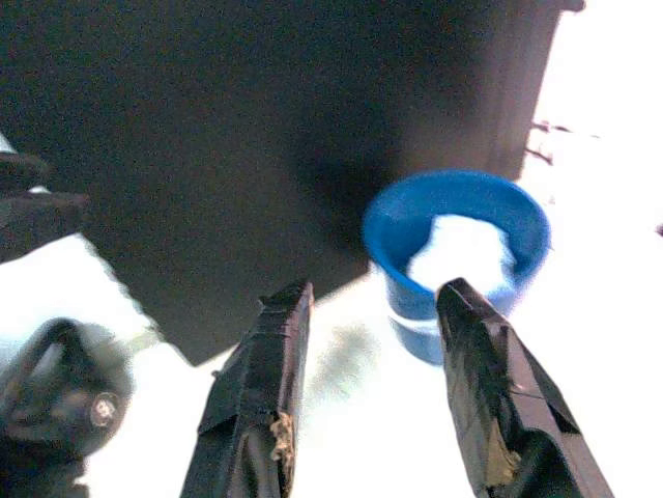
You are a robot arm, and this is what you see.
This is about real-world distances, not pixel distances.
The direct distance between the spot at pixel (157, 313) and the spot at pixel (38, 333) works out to 0.234 meters.
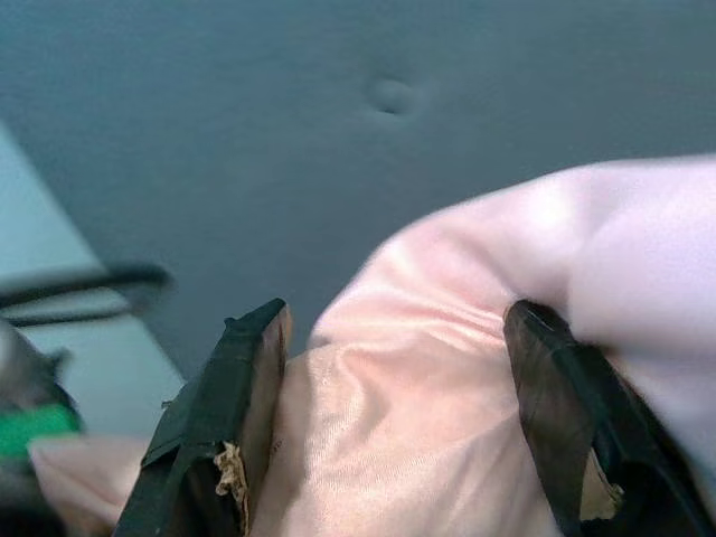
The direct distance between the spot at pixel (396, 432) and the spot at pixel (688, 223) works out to 0.059 meters.
